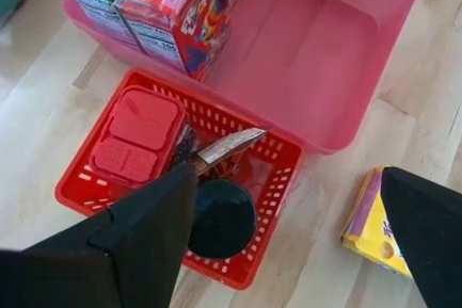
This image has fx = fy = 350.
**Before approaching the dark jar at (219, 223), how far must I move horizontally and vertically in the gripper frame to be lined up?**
The sideways and vertical offset from the gripper's axis to the dark jar at (219, 223) is 3.2 cm left and 6.2 cm down.

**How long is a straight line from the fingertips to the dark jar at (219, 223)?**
9.3 cm in a straight line.

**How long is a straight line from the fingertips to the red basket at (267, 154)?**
19.0 cm in a straight line.

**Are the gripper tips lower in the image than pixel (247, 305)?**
No.

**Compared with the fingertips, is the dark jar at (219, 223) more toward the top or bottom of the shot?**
The dark jar at (219, 223) is nearer the bottom of the shot than the fingertips.

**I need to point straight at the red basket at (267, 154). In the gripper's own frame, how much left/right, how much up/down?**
The gripper should go 0.4 cm left and 7.5 cm down.

